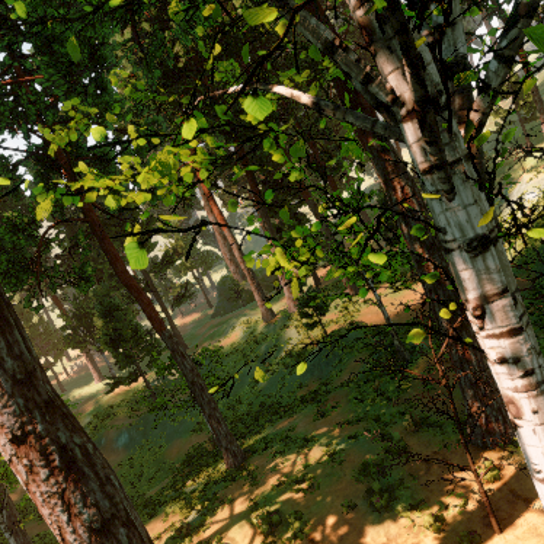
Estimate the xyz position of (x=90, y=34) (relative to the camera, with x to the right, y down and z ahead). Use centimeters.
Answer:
(-446, -583, 1217)

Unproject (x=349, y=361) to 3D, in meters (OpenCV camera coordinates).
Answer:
(3.85, 4.46, 22.40)

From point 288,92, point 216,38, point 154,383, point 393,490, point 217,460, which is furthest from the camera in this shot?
point 154,383

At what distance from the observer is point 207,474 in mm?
17975

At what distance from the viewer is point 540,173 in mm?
31299

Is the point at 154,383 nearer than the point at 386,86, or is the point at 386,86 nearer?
the point at 386,86

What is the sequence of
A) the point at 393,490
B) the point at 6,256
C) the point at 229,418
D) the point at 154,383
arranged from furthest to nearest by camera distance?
the point at 154,383 → the point at 229,418 → the point at 6,256 → the point at 393,490

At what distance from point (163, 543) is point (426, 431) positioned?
9139 millimetres

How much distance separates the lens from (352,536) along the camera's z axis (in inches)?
424

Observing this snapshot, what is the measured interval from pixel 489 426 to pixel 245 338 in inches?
1002

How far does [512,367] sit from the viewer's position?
16.0 feet

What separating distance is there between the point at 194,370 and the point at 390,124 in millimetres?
13666

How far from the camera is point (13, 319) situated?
6894mm

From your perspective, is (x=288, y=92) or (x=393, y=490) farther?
(x=393, y=490)

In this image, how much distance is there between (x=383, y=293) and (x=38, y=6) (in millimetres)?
24531

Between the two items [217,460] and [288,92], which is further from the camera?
[217,460]

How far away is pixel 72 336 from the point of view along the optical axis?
151 feet

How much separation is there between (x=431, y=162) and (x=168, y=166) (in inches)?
113

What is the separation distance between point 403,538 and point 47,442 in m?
8.08

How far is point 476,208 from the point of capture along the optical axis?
15.6ft

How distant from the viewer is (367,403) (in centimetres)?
1722

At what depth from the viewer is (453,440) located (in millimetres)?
12997

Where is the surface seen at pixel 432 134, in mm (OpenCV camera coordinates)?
(1400, -1170, 4088)
